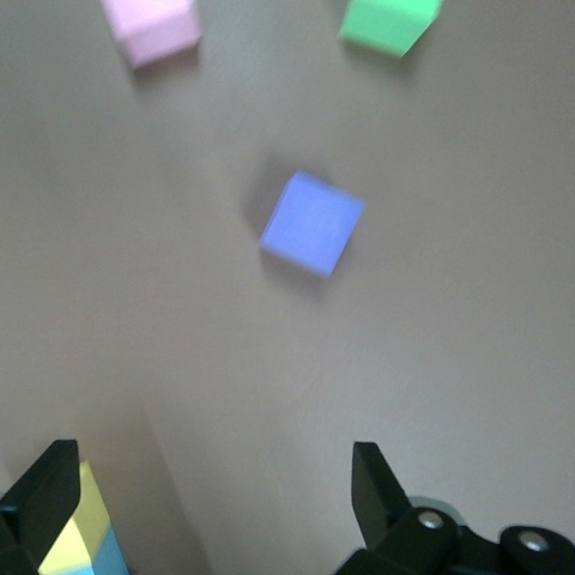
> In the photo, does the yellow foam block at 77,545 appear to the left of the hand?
yes
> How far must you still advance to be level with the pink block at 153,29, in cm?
Close to 21.1 cm.
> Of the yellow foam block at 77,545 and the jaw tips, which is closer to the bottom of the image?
The yellow foam block at 77,545 is nearer the bottom of the image than the jaw tips.
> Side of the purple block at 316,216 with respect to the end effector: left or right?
Right!
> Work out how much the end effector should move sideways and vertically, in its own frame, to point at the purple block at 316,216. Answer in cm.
It's 6.5 cm right and 10.4 cm up in the gripper's frame.
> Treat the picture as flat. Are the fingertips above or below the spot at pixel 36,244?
The fingertips appear below the spot at pixel 36,244 in the picture.
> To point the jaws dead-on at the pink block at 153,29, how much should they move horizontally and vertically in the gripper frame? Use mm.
The sideways and vertical offset from the gripper's axis to the pink block at 153,29 is 60 mm left and 246 mm up.
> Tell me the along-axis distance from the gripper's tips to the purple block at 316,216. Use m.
Something like 0.203 m.
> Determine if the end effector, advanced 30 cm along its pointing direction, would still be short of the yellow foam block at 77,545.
no
